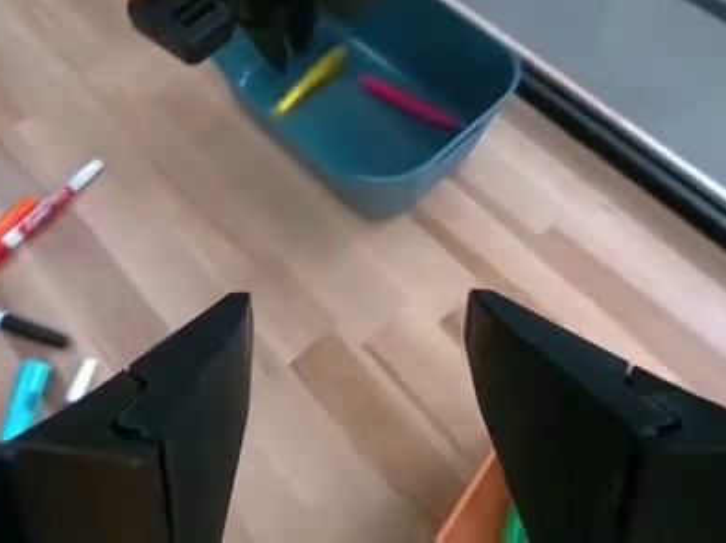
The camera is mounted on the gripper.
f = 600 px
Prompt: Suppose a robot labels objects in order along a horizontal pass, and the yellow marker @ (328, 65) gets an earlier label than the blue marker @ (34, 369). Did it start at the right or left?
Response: right

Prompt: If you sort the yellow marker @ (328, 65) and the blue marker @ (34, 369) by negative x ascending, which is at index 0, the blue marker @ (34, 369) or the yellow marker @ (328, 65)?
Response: the yellow marker

